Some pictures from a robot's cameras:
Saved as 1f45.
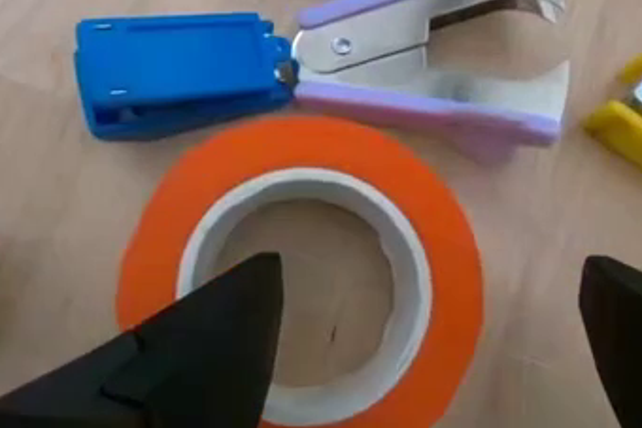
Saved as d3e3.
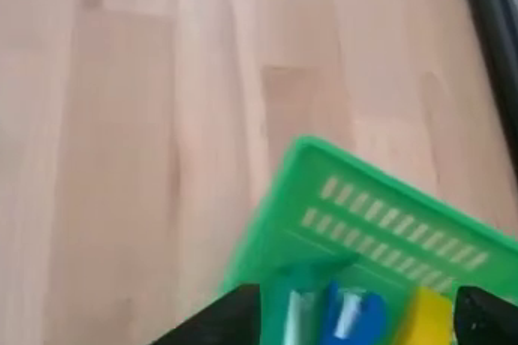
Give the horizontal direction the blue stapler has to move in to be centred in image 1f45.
Right.
